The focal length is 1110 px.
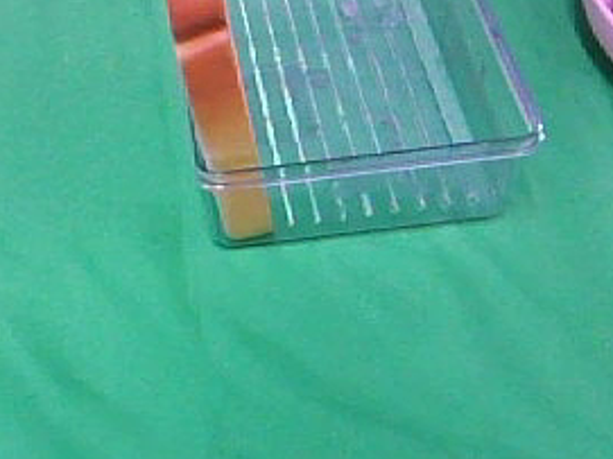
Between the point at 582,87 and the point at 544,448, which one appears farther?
the point at 582,87

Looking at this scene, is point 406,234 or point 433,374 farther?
point 406,234

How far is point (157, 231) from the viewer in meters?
0.46

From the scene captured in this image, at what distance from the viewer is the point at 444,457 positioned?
0.40 meters

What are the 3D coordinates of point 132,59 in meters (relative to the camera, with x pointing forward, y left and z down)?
(0.533, 0.083, -0.082)

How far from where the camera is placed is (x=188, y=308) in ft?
1.44

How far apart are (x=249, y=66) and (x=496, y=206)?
13.7 cm

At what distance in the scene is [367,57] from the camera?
21.16 inches

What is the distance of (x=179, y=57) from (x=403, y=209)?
0.12 metres

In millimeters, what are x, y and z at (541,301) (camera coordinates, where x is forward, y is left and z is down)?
(449, -90, 28)

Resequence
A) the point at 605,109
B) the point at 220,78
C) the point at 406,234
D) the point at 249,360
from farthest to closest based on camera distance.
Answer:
the point at 605,109 → the point at 406,234 → the point at 249,360 → the point at 220,78

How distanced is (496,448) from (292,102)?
0.19 metres

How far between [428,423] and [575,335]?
0.230 ft

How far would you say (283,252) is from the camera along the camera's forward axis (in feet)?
1.51

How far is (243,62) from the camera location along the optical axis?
20.99 inches

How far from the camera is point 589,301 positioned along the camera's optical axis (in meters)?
0.45

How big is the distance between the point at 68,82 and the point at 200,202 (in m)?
0.10

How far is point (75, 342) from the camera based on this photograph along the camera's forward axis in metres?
0.43

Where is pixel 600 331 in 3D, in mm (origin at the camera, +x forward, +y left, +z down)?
(441, -109, 39)

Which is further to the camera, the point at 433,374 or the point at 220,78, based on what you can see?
the point at 433,374

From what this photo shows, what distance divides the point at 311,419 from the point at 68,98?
0.663ft

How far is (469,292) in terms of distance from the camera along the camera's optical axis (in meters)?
0.45

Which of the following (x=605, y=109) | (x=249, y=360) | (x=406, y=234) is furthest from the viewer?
(x=605, y=109)
